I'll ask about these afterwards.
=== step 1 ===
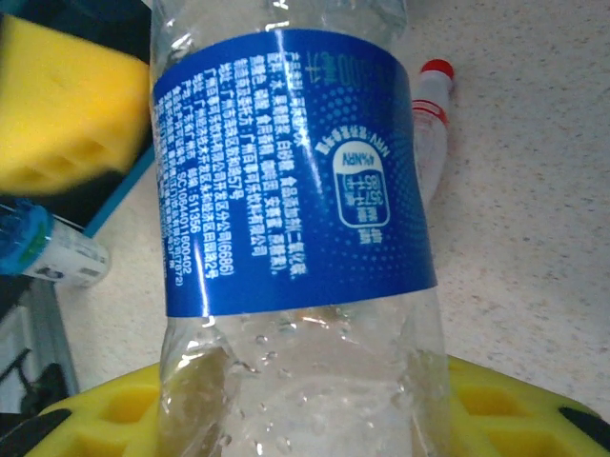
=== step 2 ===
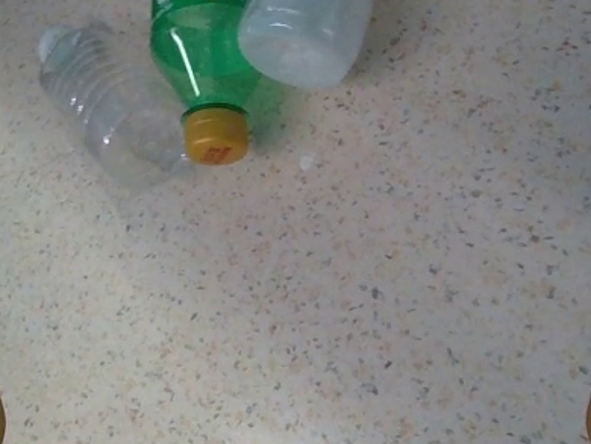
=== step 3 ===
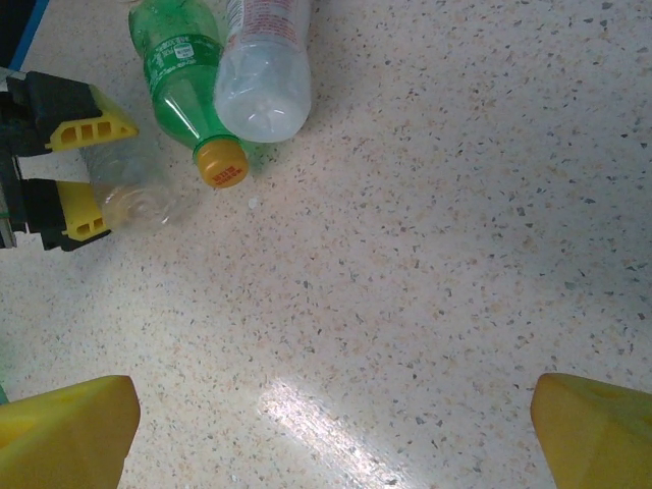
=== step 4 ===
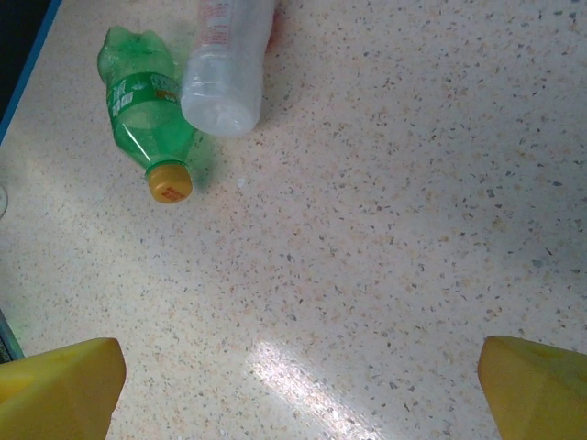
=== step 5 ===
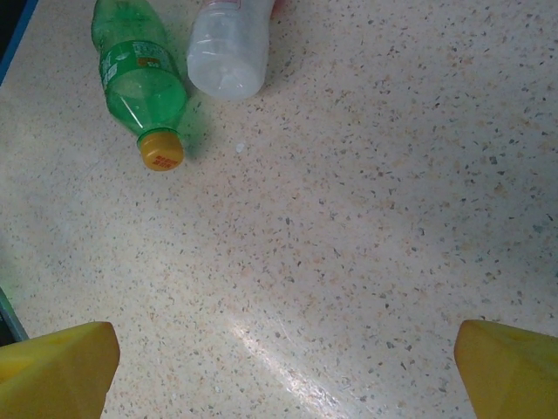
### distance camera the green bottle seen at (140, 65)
0.250 meters

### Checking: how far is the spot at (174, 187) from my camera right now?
0.287 meters

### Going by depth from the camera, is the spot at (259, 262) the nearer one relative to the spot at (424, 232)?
Nope

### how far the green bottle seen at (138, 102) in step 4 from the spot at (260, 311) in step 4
0.173 meters

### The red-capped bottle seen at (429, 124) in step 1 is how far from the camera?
0.283 meters

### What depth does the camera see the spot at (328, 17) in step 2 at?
0.233 meters

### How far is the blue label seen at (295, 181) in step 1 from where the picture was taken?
0.056 meters

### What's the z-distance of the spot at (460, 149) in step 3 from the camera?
0.210 meters

